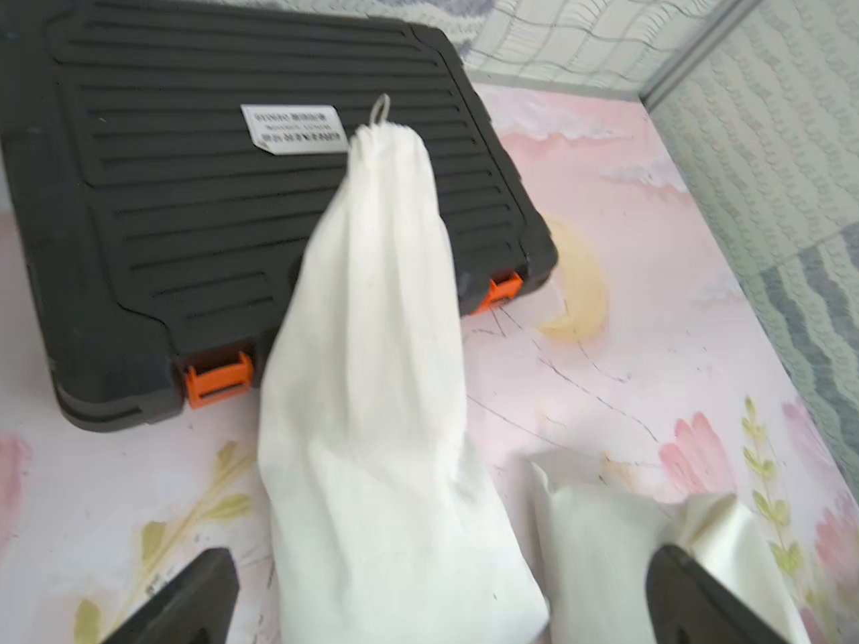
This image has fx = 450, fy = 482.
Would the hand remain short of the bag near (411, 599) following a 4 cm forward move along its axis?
yes
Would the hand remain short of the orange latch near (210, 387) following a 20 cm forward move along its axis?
no
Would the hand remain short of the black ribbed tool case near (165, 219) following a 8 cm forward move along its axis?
yes
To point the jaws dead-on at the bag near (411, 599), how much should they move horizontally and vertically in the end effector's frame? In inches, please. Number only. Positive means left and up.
(0.6, -5.3)
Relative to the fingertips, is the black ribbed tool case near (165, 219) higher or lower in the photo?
higher
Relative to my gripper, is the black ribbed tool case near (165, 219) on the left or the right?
left
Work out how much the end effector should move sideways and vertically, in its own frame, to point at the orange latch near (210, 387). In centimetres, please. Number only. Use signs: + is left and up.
(13.5, -6.5)
